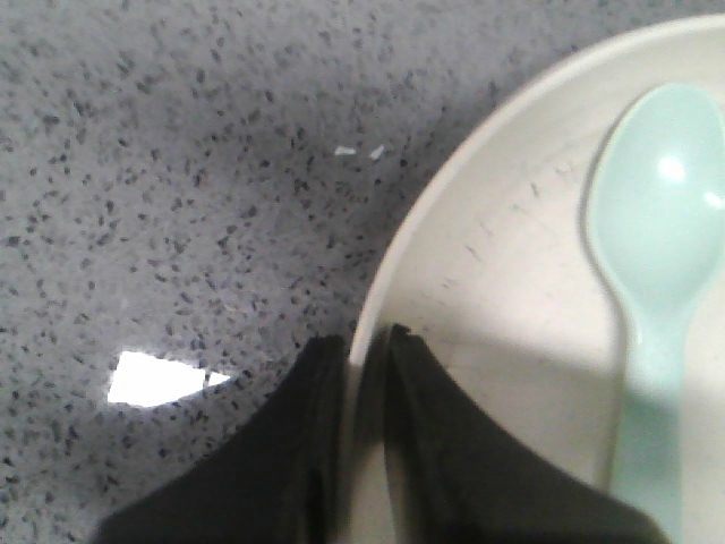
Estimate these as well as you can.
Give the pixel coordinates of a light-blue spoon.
(657, 261)

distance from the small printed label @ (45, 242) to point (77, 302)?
I can't find the small printed label in this picture.

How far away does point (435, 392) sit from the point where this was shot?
9.4 cm

